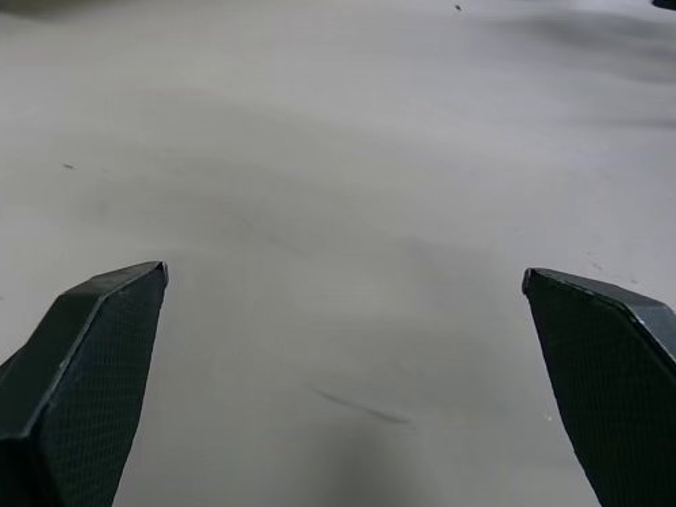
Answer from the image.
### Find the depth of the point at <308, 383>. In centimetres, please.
I'd say 12.0 centimetres.

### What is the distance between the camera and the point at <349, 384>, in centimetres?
That's 12.2 centimetres.

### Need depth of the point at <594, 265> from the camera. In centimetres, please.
Around 16.3 centimetres.

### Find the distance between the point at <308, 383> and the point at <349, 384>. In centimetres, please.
Looks like 0.9 centimetres.

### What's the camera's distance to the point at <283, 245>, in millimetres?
Roughly 148 millimetres.

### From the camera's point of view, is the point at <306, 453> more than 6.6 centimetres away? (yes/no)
yes

